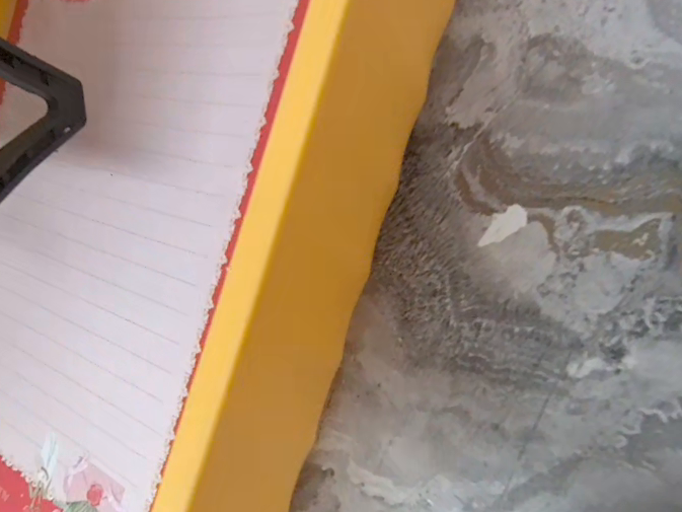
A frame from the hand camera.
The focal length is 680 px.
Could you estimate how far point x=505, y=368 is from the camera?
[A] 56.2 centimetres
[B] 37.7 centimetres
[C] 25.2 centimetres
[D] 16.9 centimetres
D
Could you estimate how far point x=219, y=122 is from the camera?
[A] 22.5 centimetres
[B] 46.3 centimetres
A
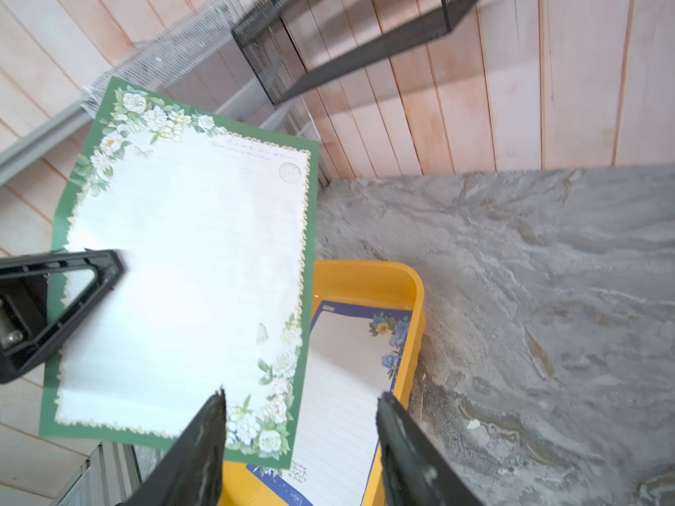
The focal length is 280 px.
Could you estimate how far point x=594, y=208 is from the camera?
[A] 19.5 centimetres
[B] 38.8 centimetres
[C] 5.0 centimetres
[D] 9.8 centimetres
B
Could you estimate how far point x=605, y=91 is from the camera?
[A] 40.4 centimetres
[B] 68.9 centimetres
A
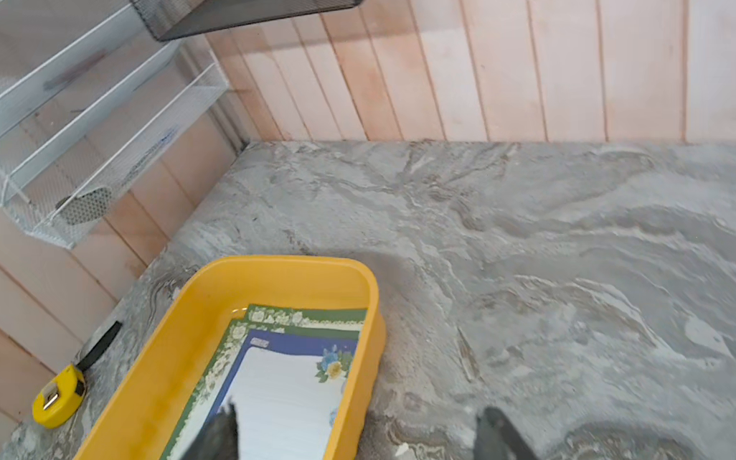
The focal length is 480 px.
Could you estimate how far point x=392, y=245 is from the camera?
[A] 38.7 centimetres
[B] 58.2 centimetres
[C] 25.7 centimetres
B
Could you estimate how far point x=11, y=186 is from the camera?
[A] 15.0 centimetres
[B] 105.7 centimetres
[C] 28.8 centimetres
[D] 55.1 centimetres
D
